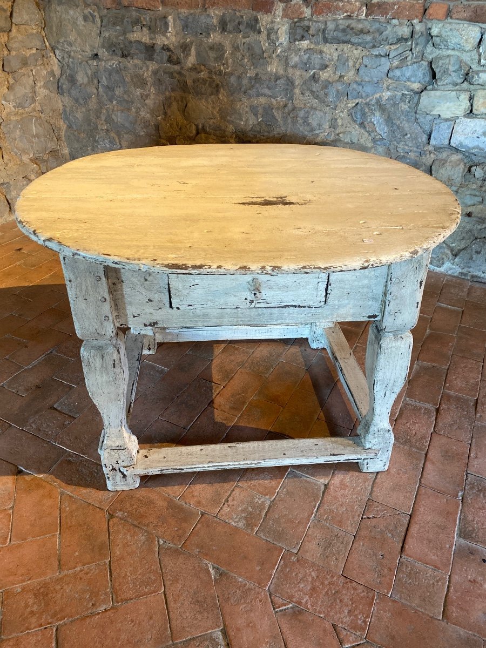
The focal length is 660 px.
Depth reading at the rough stone block near (365, 32)? A rough figure will do. Tell me briefly. Answer: Estimated at 2.7 m.
Which has the larger distance to the camera, the wooden table top or the point at (87, 55)? Tell me briefly. Answer: The point at (87, 55), I'd say.
Distance of the turned table leg near (391, 356) from the lens? A rough figure will do. Tell me briefly. Answer: Somewhere near 1.8 m.
How far off is the wooden table leg near (106, 365) from whoever took this picture? A rough figure will do. Tell me briefly. Answer: 1.7 m, roughly.
Can you estimate how far the wooden table top near (240, 208) is from the rough stone block near (365, 32)? A rough figure will do. Tell me briefly. Answer: About 1.5 m, straight-line.
Give me the depth of the point at (452, 287). A rough figure will do. Tell me briefly. Answer: About 3.0 m from the camera.
At what distance from the camera does the point at (74, 459) appear? A rough figure will do. Tell me briefly. Answer: About 2.0 m.
From the camera, how far is the point at (245, 491)? A rough figure will do. Tell me briefly. Answer: The camera is 1.9 m from the point at (245, 491).
